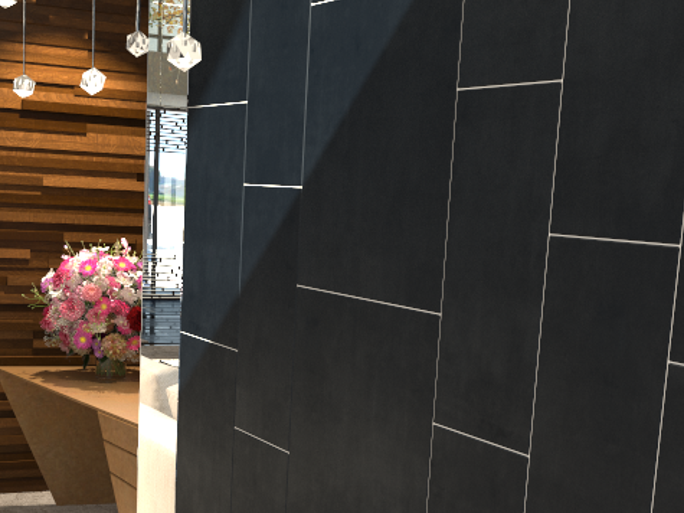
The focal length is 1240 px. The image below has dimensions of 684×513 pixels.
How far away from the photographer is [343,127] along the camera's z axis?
2.45 m

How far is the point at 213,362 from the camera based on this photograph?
3.00 meters

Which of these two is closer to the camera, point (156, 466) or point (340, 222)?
point (340, 222)

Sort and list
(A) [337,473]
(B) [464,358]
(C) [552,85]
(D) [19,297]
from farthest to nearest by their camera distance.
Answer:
(D) [19,297], (A) [337,473], (B) [464,358], (C) [552,85]

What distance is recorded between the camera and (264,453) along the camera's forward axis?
8.97ft

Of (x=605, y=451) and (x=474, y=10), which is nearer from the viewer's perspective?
(x=605, y=451)

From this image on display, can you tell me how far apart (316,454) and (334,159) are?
1.94 ft

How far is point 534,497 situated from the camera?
187 centimetres

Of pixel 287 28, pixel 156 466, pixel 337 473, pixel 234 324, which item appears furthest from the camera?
pixel 156 466

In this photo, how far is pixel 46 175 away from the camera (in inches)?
257

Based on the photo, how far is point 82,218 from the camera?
662cm

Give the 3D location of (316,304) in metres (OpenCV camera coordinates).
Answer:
(-0.05, 0.10, 2.53)

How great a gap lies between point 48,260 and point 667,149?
17.3 feet

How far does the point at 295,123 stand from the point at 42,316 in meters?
4.24

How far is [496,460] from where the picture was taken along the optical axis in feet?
6.44

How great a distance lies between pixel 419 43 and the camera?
2.21m

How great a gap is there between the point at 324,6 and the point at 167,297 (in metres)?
1.04

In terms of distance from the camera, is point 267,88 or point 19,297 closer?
point 267,88

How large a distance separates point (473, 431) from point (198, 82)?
4.63ft

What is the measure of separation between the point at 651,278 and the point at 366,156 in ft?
2.66

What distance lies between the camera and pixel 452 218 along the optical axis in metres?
2.10

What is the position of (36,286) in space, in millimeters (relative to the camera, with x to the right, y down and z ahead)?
(-1599, 160, 6540)

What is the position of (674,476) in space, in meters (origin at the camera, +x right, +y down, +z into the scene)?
(0.44, 0.29, 1.61)
